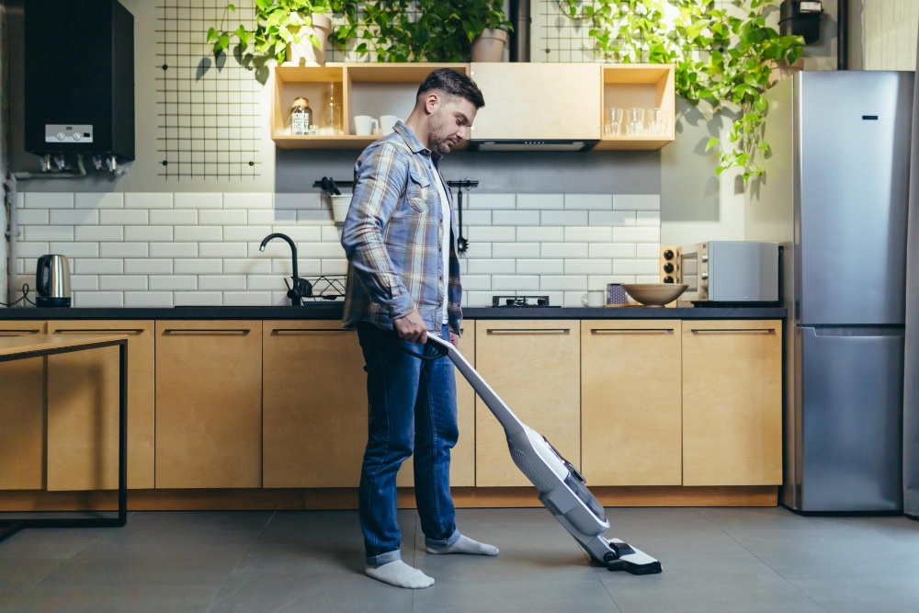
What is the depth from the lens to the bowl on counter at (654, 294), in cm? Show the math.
Opposite edges: (622, 286), (688, 286)
Real size across the line of sight ≈ 28.8 cm
Size in pixels = 688 − 622 = 66 px
Focal length ≈ 690 px
Distance = focal length × real size / size in pixels = 690 × 28.8 / 66 = 301.1 cm
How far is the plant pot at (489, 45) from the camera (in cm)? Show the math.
Opposite edges: (471, 44), (505, 44)
Real size across the line of sight ≈ 15.6 cm
Size in pixels = 505 − 471 = 34 px
Distance = focal length × real size / size in pixels = 690 × 15.6 / 34 = 316.6 cm
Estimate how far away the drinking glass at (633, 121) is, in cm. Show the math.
Opposite edges: (635, 107), (635, 136)
Real size across the line of sight ≈ 13.4 cm
Size in pixels = 136 − 107 = 29 px
Distance = focal length × real size / size in pixels = 690 × 13.4 / 29 = 318.8 cm
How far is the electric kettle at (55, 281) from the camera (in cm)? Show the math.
Opposite edges: (53, 254), (53, 307)
Real size across the line of sight ≈ 23.8 cm
Size in pixels = 307 − 254 = 53 px
Distance = focal length × real size / size in pixels = 690 × 23.8 / 53 = 309.8 cm
